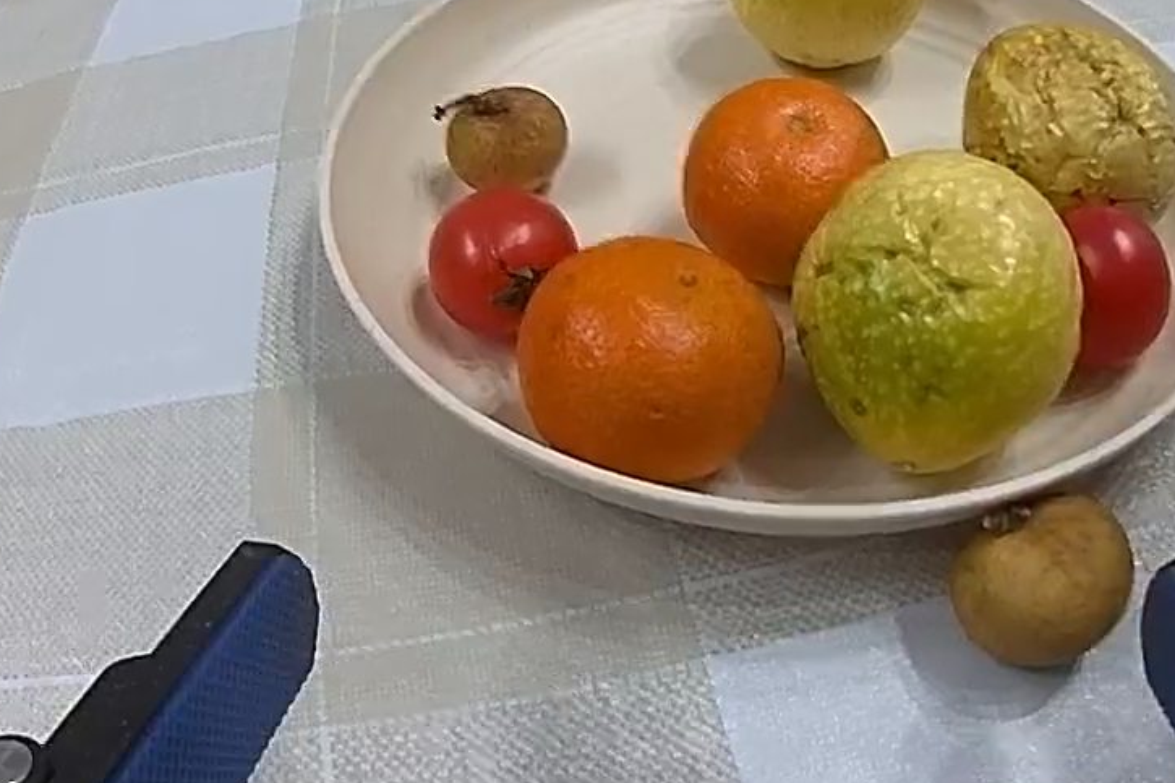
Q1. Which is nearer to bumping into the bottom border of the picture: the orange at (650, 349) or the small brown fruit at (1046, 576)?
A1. the small brown fruit

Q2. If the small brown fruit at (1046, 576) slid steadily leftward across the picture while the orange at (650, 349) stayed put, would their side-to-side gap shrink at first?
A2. yes

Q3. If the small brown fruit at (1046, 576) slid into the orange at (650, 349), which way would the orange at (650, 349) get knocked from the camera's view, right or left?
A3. left

